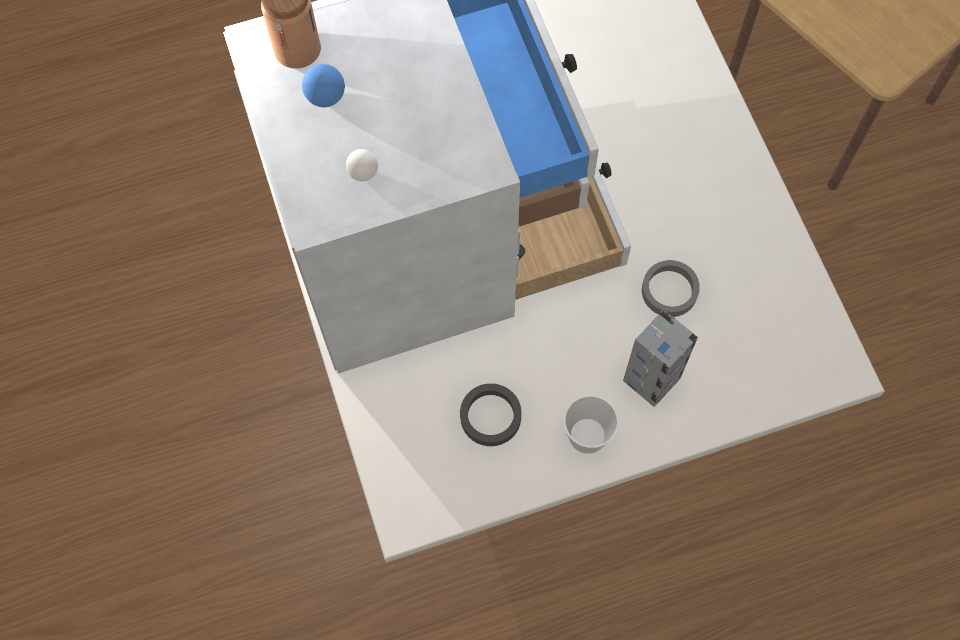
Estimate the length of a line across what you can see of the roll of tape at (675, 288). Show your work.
Actual size: about 9.8 cm
Endpoints: (642, 284), (698, 291)
Size in pixels = sqrt((698 - 642)^2 + (291 - 284)^2) = 56 px
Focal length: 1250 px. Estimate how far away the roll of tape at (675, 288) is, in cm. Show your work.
Distance from the camera = focal length * actual size / size in pixels = 1250 * 9.8 / 56 = 218.8 cm
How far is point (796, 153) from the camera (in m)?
3.255
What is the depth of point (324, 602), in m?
2.840
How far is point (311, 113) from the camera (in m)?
1.722
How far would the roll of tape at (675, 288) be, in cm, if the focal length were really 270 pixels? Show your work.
Distance from the camera = focal length * actual size / size in pixels = 270 * 9.8 / 56 = 47.2 cm
